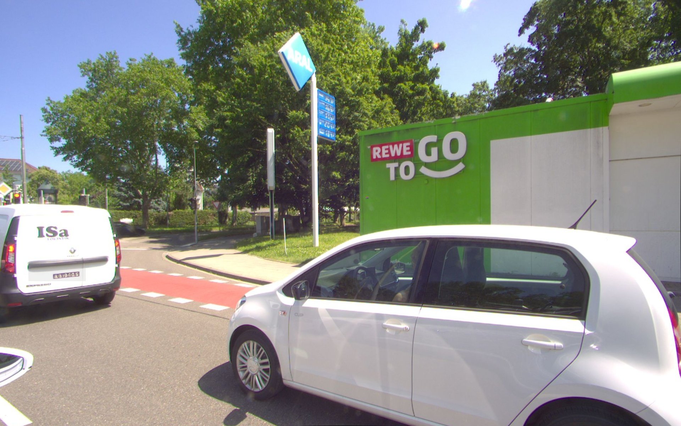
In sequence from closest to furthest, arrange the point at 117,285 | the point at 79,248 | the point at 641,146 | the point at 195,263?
1. the point at 79,248
2. the point at 117,285
3. the point at 641,146
4. the point at 195,263

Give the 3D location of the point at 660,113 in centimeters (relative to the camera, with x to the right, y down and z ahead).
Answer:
(634, -203, 690)

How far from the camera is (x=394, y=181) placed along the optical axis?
31.9ft

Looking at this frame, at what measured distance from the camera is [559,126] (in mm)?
7621

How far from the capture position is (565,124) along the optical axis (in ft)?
24.8

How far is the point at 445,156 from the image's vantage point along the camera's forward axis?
29.0 feet

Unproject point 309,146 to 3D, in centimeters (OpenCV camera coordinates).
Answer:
(-157, -347, 1735)

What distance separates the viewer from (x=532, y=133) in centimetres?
791

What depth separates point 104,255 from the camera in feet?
19.9

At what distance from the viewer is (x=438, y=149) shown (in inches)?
354

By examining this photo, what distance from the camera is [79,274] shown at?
5.70 m

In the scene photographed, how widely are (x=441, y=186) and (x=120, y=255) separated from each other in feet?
23.8

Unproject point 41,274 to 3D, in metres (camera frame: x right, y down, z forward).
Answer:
(-4.58, 0.81, 5.32)

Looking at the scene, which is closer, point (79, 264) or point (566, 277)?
point (566, 277)

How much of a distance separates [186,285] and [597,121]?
31.9ft

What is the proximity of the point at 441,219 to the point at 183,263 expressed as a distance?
9275 mm

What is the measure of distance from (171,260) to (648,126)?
595 inches

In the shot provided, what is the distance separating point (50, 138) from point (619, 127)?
4351 cm

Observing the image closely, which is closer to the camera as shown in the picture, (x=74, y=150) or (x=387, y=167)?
(x=387, y=167)

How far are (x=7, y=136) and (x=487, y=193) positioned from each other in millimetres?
39835

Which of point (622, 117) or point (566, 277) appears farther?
point (622, 117)

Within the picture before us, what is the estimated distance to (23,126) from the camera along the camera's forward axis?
105 feet

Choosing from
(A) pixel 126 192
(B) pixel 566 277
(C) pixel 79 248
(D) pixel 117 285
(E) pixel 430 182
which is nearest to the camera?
(B) pixel 566 277
